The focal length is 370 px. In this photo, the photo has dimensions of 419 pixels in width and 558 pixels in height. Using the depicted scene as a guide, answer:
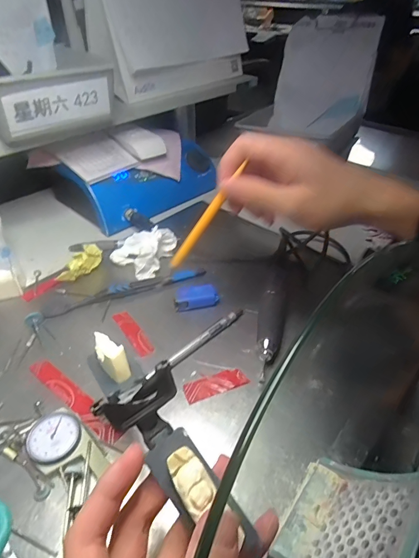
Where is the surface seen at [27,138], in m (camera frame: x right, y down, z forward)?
(-0.197, -0.152, 0.405)

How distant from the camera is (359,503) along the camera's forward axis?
0.23 metres

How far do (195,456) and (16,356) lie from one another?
9.14 inches

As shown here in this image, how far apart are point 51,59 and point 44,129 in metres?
0.18

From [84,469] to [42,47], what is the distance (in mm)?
533

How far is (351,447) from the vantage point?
285 millimetres

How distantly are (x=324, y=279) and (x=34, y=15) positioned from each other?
19.98 inches

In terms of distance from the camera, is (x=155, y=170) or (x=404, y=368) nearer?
(x=404, y=368)

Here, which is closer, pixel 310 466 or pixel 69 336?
pixel 310 466

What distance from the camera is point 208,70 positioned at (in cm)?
66.5

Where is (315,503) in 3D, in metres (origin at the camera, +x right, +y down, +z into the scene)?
(0.069, 0.146, 0.243)

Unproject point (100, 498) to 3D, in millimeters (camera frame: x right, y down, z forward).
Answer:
(-51, 103, 176)

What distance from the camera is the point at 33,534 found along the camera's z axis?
234 millimetres

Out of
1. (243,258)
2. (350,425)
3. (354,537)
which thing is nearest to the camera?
(354,537)

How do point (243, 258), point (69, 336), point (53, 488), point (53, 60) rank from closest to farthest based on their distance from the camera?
point (53, 488) < point (69, 336) < point (243, 258) < point (53, 60)

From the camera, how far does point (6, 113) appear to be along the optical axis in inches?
14.90

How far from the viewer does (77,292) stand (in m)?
0.42

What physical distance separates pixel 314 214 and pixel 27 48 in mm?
464

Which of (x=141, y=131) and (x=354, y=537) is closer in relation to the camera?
(x=354, y=537)

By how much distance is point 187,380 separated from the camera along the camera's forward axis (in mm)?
324

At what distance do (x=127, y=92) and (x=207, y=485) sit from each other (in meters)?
0.51

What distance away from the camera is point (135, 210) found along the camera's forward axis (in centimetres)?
51.5

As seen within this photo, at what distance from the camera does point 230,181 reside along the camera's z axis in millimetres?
311
